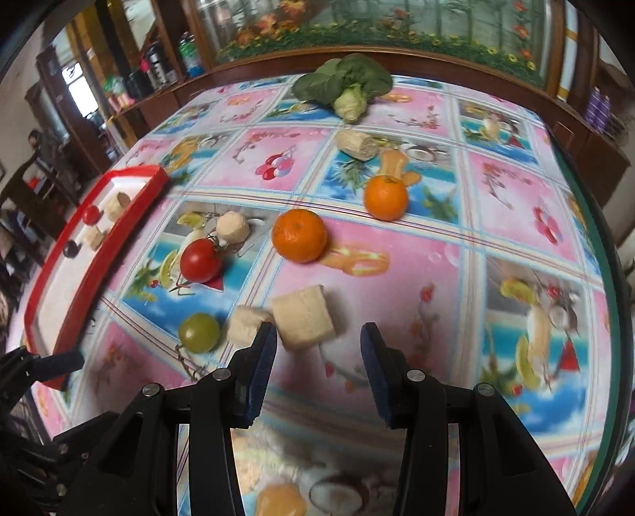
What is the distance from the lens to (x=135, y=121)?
4.440 feet

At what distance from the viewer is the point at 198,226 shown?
203 mm

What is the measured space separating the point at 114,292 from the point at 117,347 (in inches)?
2.42

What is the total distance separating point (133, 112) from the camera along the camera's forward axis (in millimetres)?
1282

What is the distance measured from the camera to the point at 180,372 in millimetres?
135

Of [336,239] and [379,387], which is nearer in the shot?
[379,387]

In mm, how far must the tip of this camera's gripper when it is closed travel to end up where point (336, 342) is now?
15

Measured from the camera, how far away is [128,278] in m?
0.19

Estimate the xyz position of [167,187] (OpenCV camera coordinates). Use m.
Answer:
(-0.185, -0.096, 0.253)

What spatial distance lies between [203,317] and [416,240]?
0.15 meters

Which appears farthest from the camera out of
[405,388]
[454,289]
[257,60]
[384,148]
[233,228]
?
[257,60]

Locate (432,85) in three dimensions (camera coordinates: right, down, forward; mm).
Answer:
(191, -294, 285)

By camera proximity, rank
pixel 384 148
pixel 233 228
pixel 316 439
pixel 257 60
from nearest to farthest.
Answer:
pixel 316 439, pixel 233 228, pixel 384 148, pixel 257 60

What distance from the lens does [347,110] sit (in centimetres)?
24.6

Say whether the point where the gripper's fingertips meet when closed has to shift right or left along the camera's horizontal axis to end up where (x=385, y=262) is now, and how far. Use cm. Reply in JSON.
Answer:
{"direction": "right", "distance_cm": 4.5}

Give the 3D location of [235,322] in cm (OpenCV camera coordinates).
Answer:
(-4.4, 3.2, 12.7)

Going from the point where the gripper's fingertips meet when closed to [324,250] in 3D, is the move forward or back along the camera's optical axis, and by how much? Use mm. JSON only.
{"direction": "forward", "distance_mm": 40}

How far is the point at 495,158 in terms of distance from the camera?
0.21 m

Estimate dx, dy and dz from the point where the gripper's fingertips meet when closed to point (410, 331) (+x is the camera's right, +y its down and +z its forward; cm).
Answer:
(5.5, 0.3, 0.3)

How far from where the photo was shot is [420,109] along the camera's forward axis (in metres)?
0.27

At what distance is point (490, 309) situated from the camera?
5.05 inches

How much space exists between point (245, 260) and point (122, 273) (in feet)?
0.48

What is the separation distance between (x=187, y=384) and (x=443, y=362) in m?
0.16

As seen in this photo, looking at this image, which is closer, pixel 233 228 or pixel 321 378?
pixel 321 378

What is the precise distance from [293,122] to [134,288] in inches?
10.83

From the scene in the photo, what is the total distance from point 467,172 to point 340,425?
0.24 metres
